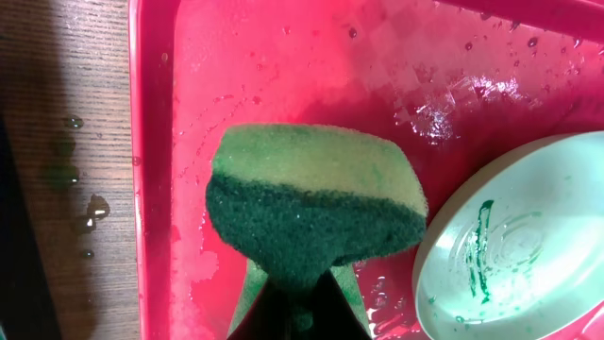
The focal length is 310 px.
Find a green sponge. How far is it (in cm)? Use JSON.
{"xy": [315, 199], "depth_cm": 7.3}
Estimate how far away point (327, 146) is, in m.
0.081
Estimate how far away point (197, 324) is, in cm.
20.1
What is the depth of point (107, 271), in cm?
17.3
